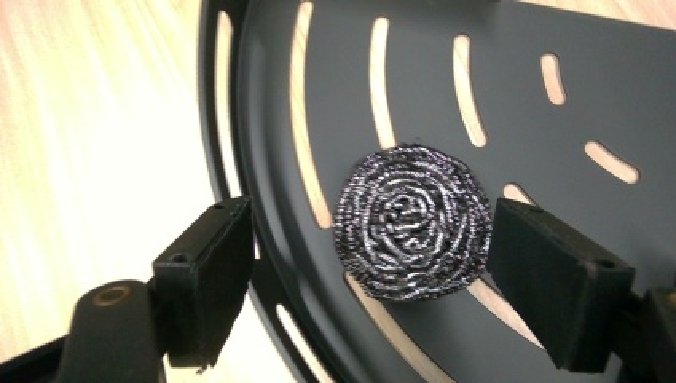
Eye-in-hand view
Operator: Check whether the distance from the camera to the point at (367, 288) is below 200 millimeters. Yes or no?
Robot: yes
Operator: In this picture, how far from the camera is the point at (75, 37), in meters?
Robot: 0.194 meters.
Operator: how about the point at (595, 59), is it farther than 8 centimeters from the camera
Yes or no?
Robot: yes
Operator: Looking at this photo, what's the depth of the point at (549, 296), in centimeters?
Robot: Estimated at 7.4 centimeters.
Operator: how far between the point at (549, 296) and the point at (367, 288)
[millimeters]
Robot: About 64 millimeters, straight-line.
